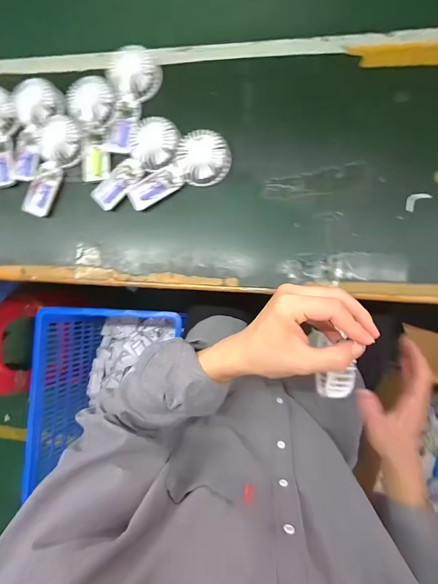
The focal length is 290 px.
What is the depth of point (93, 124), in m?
0.505
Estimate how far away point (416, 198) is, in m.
0.443
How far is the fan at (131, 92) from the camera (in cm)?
50.9
